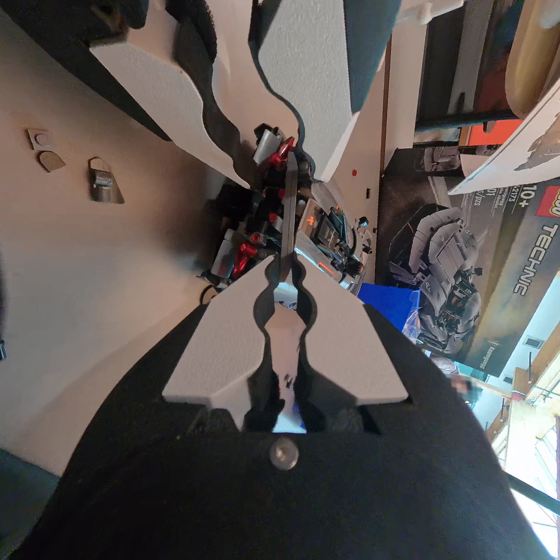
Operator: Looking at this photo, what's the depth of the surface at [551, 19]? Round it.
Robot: About 16 centimetres
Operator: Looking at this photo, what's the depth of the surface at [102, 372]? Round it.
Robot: About 16 centimetres
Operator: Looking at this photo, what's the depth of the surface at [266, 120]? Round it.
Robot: About 21 centimetres
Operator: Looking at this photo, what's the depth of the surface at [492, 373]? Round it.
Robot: About 49 centimetres
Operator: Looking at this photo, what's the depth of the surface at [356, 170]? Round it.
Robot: About 35 centimetres
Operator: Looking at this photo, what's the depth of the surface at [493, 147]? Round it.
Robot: About 36 centimetres
